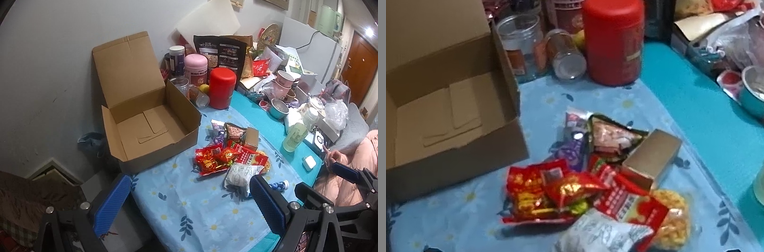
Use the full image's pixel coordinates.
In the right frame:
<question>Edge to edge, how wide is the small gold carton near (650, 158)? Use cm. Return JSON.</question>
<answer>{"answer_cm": 4.8}</answer>
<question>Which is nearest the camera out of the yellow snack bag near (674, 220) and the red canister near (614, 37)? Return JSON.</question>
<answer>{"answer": "yellow snack bag"}</answer>
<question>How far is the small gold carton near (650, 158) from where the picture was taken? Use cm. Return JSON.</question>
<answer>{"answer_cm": 39.8}</answer>
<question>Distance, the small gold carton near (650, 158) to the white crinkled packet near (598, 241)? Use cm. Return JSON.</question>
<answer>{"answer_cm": 13.3}</answer>
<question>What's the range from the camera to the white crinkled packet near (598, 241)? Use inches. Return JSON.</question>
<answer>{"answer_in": 12.7}</answer>
